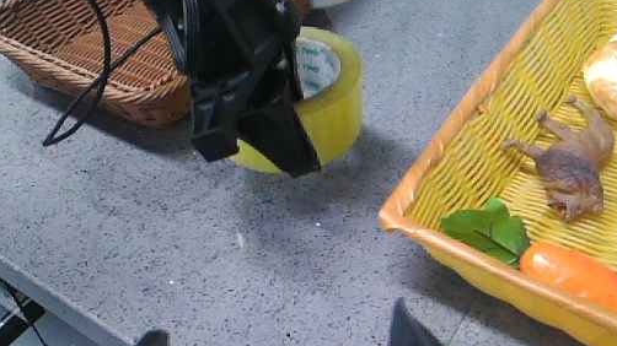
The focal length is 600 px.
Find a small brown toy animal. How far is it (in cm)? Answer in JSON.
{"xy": [570, 163], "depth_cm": 41.1}
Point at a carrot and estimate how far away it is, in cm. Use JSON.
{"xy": [559, 266], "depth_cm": 34.8}
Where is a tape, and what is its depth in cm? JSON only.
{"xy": [327, 58], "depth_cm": 42.1}
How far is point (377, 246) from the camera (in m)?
0.427
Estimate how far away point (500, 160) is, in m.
0.446
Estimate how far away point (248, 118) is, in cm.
34.2
